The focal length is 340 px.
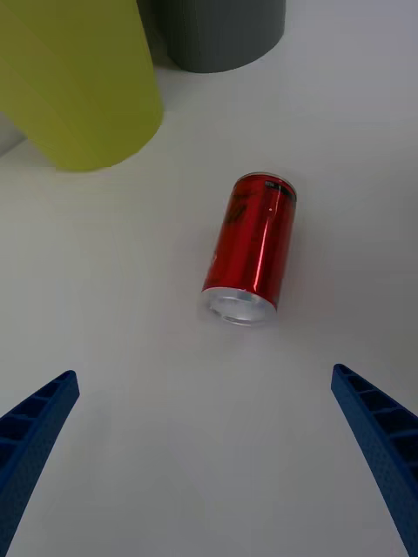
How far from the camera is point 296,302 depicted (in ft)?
0.823

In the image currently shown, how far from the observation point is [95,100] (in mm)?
320

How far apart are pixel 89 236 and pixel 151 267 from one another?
0.276ft

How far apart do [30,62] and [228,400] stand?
306mm

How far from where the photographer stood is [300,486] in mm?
194

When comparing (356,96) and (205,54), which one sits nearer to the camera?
(356,96)

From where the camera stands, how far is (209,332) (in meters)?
0.255

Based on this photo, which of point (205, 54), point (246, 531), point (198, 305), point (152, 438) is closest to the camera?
point (246, 531)

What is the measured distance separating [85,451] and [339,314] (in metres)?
0.198

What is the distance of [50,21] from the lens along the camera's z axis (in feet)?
0.846

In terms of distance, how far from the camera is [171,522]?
0.200m

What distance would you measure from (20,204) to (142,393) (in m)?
0.279

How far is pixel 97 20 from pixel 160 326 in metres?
0.255

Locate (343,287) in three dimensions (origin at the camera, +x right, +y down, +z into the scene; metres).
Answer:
(0.098, 0.005, 0.247)

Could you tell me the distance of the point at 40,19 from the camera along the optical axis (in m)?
0.255

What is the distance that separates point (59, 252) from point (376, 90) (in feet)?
1.181

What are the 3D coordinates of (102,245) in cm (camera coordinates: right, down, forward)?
(-10.1, -3.3, 32.8)

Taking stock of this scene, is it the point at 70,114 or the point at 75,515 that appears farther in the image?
the point at 70,114

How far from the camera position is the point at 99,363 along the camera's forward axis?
10.41 inches

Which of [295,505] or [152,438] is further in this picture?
[152,438]

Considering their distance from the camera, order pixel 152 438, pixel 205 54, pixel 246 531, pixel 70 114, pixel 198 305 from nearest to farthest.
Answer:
pixel 246 531 → pixel 152 438 → pixel 198 305 → pixel 70 114 → pixel 205 54

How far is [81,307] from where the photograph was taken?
0.972 ft

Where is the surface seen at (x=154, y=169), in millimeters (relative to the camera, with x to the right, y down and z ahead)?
(-57, -119, 366)
